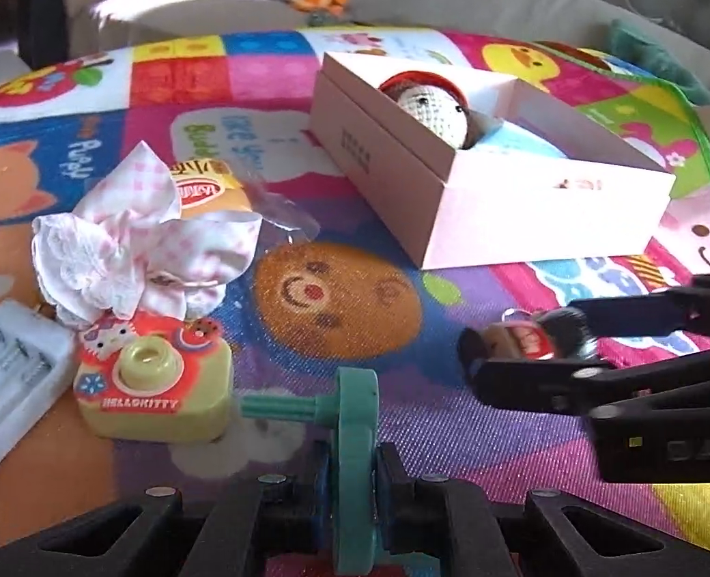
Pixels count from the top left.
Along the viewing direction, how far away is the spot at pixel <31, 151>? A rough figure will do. Roughly 315mm
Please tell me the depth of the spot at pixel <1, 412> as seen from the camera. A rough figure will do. Roughly 144mm
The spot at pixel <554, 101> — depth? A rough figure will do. Roughly 399mm
